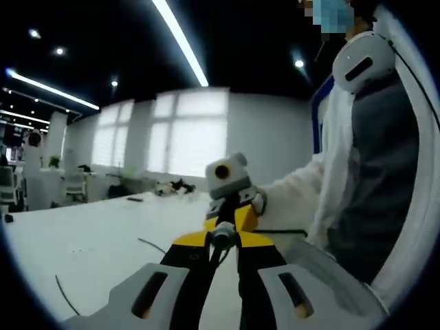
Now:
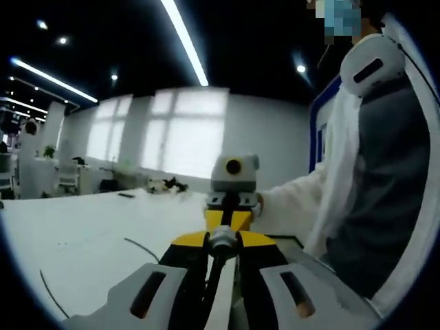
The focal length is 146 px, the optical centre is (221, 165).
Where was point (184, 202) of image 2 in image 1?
[192, 202]
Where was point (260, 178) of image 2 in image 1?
[265, 174]
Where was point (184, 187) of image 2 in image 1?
[191, 188]
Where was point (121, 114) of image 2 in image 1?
[123, 120]
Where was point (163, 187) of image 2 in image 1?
[170, 189]
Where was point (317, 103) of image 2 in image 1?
[317, 97]
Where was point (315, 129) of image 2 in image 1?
[317, 122]
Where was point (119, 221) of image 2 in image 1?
[130, 225]
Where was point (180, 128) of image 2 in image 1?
[183, 130]
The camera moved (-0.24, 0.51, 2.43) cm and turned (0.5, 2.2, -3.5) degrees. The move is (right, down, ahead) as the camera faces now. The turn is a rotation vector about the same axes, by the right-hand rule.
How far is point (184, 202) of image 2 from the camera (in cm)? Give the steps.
In image 1: (192, 202)
Lens distortion: small
Without the rotation = (192, 202) rotated by (-0.5, -2.2, 3.5) degrees = (184, 202)
Disparity in x = 184 − 184 = 0 px, too small to triangulate
Estimated depth ≈ 138.7 cm
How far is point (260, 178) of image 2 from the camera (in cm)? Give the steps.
In image 1: (265, 174)
Lens distortion: small
Without the rotation = (265, 174) rotated by (-0.5, -2.2, 3.5) degrees = (258, 178)
Disparity in x = 258 − 260 = -2 px, too small to triangulate
Estimated depth ≈ 238.2 cm
